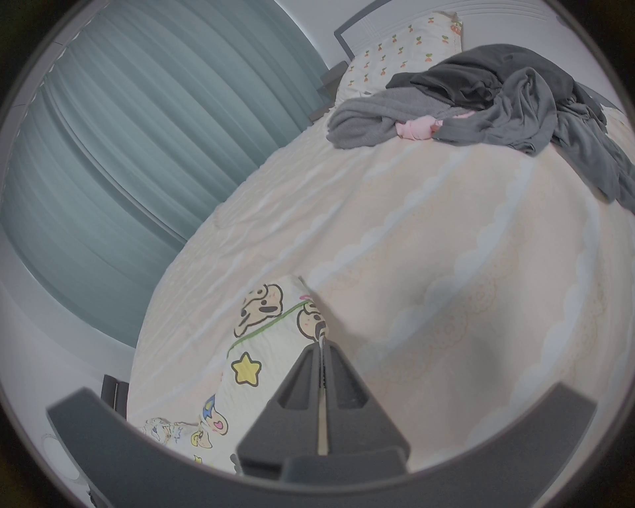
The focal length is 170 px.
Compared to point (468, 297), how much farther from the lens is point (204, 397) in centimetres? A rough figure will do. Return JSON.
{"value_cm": 6}

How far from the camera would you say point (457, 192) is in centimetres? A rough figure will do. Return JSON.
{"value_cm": 12}

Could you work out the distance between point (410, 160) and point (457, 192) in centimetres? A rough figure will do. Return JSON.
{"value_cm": 9}

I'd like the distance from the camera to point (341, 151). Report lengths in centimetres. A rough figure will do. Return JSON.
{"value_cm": 31}

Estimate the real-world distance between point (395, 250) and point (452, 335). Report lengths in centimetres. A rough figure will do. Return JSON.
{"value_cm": 7}

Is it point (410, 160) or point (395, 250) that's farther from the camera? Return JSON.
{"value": "point (410, 160)"}

